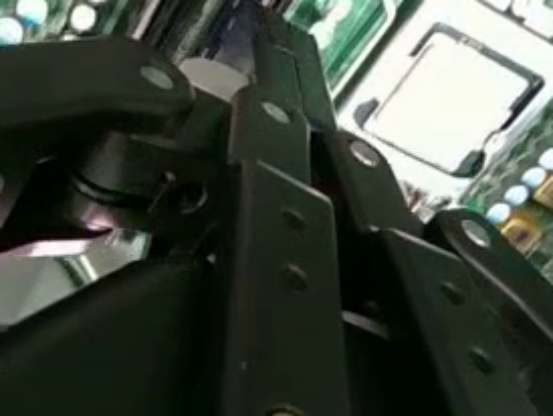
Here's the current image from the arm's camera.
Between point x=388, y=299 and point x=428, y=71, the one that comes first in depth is point x=388, y=299.
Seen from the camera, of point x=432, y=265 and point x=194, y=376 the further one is point x=432, y=265.
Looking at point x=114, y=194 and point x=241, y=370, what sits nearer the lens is point x=241, y=370.
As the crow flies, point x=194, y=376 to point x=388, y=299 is 1.2 in.
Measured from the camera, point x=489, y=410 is 3.2 in away.
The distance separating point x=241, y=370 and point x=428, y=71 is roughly 6.1 in.
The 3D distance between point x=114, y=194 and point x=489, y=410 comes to 2.2 in.
